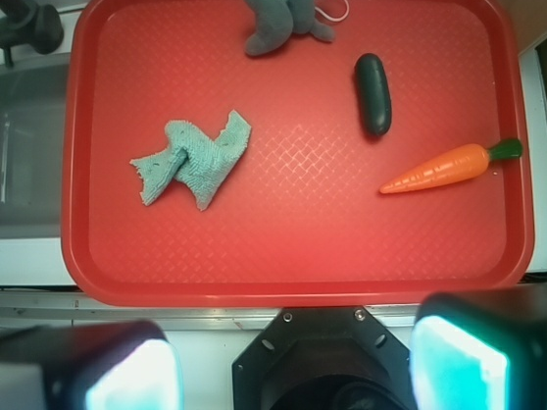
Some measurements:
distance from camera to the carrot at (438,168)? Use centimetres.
Maybe 26.6 centimetres.
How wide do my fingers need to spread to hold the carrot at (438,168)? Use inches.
1.0 inches or so.
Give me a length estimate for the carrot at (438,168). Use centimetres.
Probably 13.1 centimetres.
